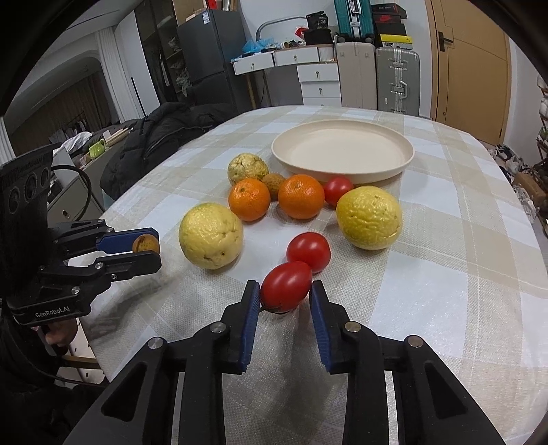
1. dist the spot at pixel (285, 404) to the spot at pixel (215, 222)?
(a) 3.2 centimetres
(b) 13.8 centimetres
(c) 1.6 centimetres
(d) 6.7 centimetres
b
2. How far does the camera sit from the spot at pixel (215, 222)?
(a) 10.3 centimetres
(b) 15.4 centimetres
b
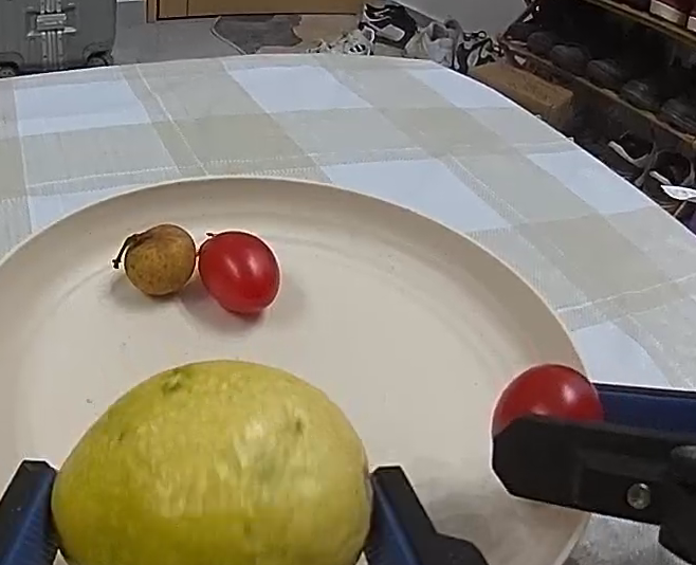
3. dist the spot at pixel (114, 155) to the spot at pixel (8, 94)?
(a) 9.0 centimetres
(b) 3.8 centimetres
(c) 13.9 centimetres
(d) 5.8 centimetres
c
4. How far does the camera sit from the spot at pixel (102, 231)?
(a) 26.7 centimetres
(b) 15.9 centimetres
a
